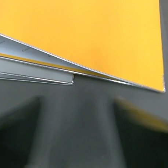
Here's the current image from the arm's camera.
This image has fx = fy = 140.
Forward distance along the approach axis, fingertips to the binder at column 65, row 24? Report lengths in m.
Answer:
0.089 metres.
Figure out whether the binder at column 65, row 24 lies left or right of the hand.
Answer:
Left.
